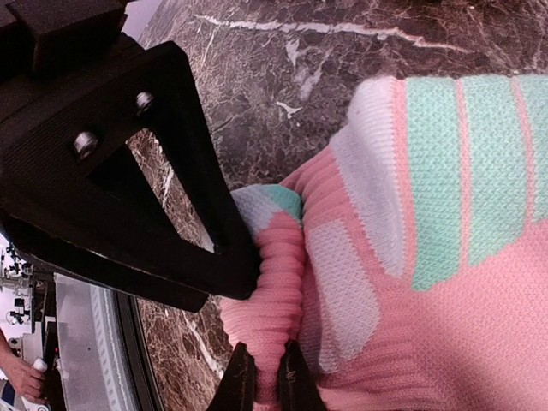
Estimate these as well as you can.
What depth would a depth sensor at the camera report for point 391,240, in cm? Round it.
7 cm
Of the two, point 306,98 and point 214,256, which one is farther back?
point 306,98
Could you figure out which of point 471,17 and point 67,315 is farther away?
point 67,315
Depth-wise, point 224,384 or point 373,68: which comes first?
point 224,384
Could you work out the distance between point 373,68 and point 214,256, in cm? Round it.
9 cm
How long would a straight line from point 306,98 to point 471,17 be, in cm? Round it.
8 cm
